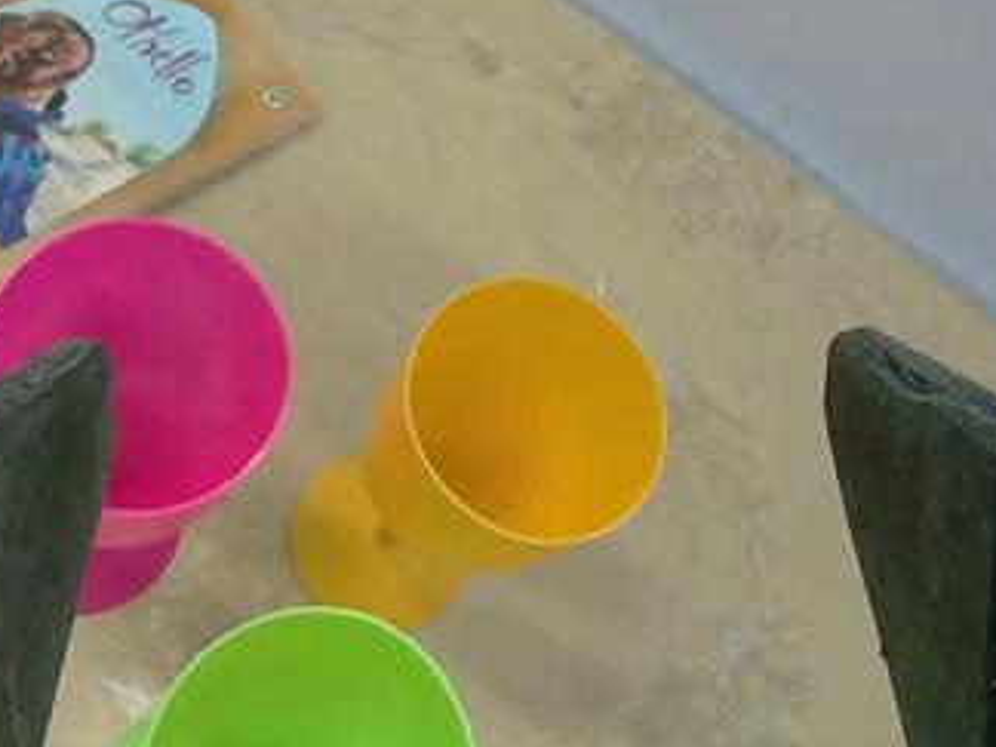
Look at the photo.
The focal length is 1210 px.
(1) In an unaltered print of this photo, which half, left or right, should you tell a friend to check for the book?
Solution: left
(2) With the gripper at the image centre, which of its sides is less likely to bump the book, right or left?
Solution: right
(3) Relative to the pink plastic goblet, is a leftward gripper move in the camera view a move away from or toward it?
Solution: toward
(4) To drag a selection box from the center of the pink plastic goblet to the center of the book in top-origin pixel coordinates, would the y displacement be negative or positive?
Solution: negative
